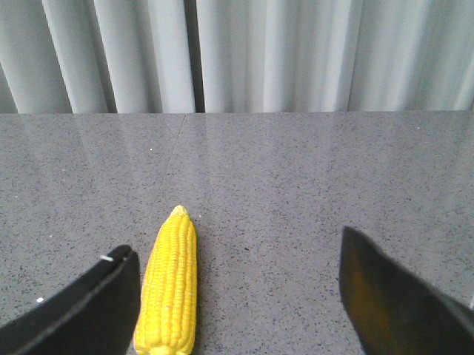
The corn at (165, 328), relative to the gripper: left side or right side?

left

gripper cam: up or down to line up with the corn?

down

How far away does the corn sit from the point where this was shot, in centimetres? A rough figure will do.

approximately 28 cm

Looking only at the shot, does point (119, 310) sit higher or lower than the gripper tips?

lower

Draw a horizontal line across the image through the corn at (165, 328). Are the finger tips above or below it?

above

